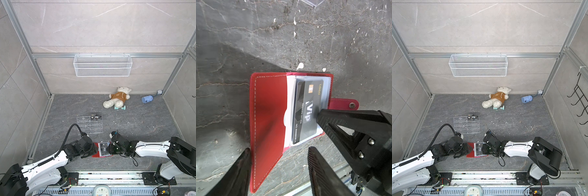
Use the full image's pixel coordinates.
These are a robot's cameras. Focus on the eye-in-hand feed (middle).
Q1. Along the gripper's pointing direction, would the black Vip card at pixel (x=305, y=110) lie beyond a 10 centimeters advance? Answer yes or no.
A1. no

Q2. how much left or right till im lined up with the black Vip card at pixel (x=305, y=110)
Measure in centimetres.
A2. 3.7 centimeters right

